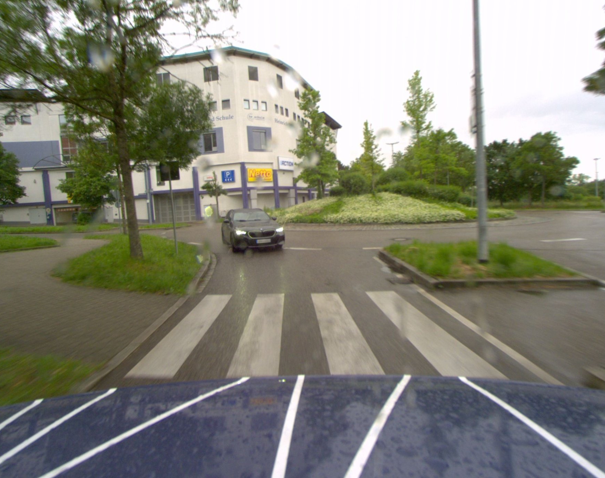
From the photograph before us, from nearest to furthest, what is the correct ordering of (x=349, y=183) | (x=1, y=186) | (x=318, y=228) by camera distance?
(x=318, y=228), (x=349, y=183), (x=1, y=186)

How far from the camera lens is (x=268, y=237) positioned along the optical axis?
1102 cm

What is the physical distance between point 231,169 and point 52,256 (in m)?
33.8

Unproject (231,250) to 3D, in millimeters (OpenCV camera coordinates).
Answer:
(-2849, 411, 12635)

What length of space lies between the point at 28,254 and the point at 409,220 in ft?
56.0

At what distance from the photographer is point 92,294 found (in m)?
6.57

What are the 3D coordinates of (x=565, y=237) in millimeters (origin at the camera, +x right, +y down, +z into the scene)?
(9374, -88, 11193)

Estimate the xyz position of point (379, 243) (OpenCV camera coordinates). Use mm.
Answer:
(2821, 153, 11465)

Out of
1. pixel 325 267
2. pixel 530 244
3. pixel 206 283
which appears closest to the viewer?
pixel 206 283

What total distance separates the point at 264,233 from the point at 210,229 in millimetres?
12976

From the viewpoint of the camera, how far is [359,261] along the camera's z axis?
8.77 metres

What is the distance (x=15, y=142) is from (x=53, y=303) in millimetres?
52840

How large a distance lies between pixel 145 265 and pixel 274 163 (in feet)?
128

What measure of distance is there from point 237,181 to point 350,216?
28706 millimetres

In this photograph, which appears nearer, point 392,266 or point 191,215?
point 392,266

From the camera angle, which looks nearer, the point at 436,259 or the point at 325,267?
the point at 436,259

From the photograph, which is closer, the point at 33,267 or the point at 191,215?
the point at 33,267

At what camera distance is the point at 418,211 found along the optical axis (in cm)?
1768

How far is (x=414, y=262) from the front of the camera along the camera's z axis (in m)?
7.02

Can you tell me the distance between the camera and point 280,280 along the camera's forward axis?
746cm

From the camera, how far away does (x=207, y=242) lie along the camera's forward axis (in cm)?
1554

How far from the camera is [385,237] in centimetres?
1273

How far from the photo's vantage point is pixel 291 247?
40.5ft
